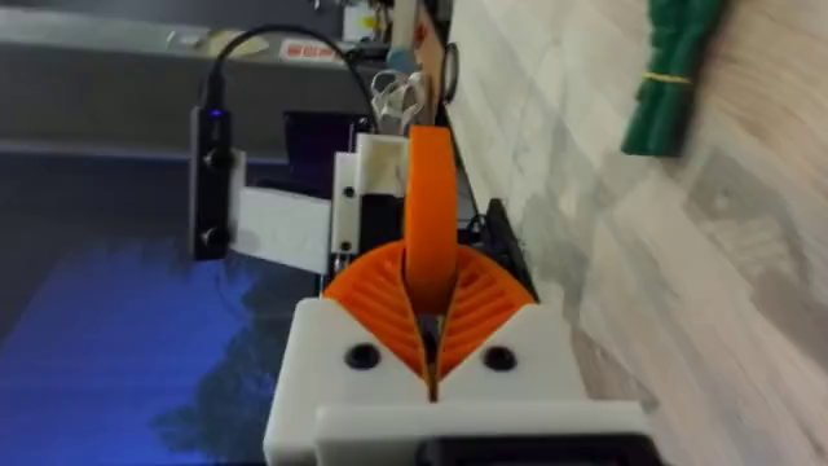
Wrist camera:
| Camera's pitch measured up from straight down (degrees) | 81 |
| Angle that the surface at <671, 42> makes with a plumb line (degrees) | 57 |
